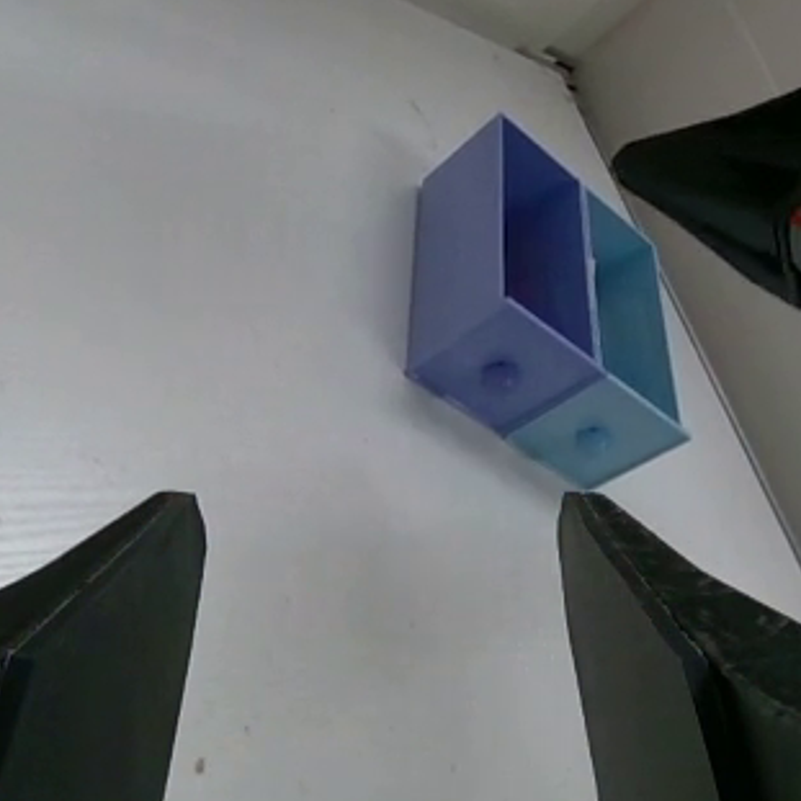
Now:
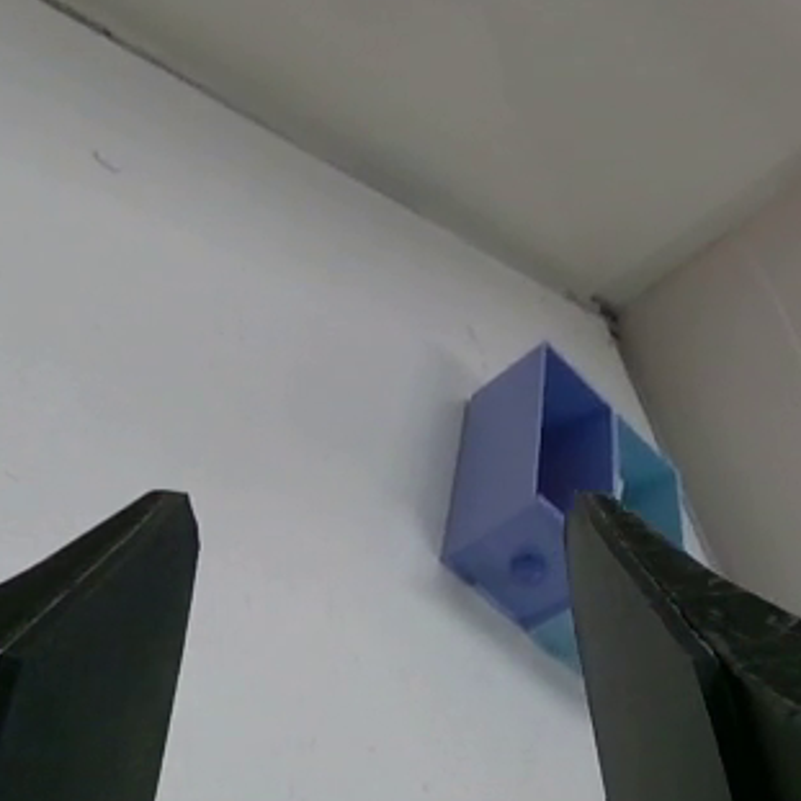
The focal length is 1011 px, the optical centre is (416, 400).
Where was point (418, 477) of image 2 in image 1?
[372, 284]
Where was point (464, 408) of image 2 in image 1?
[416, 197]
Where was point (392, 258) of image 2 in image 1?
[319, 29]
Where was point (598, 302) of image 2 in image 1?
[553, 54]
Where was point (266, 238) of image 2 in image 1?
[167, 20]
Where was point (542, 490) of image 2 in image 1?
[510, 292]
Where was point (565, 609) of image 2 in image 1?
[545, 415]
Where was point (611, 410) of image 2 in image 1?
[579, 183]
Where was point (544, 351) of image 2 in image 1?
[500, 124]
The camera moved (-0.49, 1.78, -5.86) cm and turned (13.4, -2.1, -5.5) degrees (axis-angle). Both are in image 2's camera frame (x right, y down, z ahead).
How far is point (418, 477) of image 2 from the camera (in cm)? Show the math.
In image 1: (372, 284)
Lens distortion: small
Without the rotation = (372, 284) rotated by (-13.4, 2.1, 5.5) degrees = (409, 519)
Disparity in y = 519 - 477 = 42 px
Pixels from centre = 519 - 400 = 119 px
Depth = (focal length · move down - pixels from centre · move ahead) / disparity = (1011 · 1.78 - 119 · (-5.86)) / 42 = (1799.58 - (-697.34)) / 42 = 2496.92 / 42 = 59.5 cm
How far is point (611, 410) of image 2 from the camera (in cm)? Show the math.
In image 1: (579, 183)
Lens distortion: small
Without the rotation = (579, 183) rotated by (-13.4, 2.1, 5.5) degrees = (622, 440)
Disparity in y = 440 - 410 = 30 px
Pixels from centre = 440 - 400 = 40 px
Depth = (focal length · move down - pixels from centre · move ahead) / disparity = (1011 · 1.78 - 40 · (-5.86)) / 30 = (1799.58 - (-234.4)) / 30 = 2033.98 / 30 = 67.8 cm
